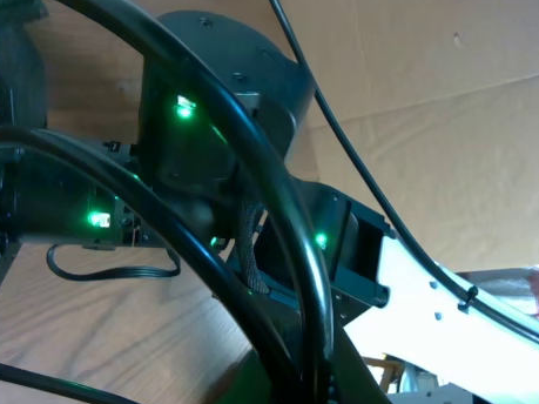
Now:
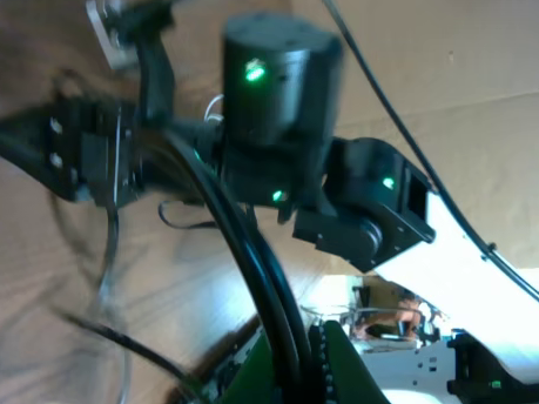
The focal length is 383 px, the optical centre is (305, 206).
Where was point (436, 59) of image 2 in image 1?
[440, 43]
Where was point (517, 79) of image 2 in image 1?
[531, 59]
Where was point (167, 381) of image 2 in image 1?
out of view
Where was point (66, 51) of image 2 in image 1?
hidden
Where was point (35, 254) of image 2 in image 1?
out of view
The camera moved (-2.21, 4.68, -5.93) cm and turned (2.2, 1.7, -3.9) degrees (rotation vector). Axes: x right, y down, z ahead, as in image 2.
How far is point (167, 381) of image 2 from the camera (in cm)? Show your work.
Match in image 1: out of view, so can't triangulate
Depth ≈ 48.5 cm
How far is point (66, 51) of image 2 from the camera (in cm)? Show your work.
Match in image 1: hidden, so can't triangulate
Depth ≈ 39.1 cm
